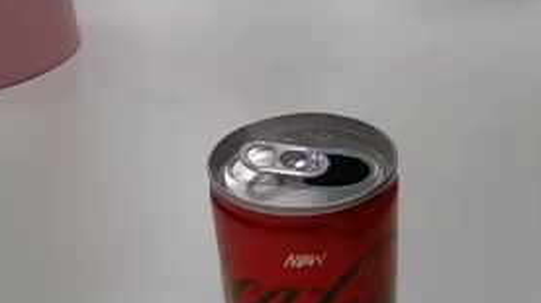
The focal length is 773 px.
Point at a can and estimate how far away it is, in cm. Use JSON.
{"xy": [312, 293], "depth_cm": 20.6}
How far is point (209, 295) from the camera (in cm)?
32.5
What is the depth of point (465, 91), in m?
0.465
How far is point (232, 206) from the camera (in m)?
0.202
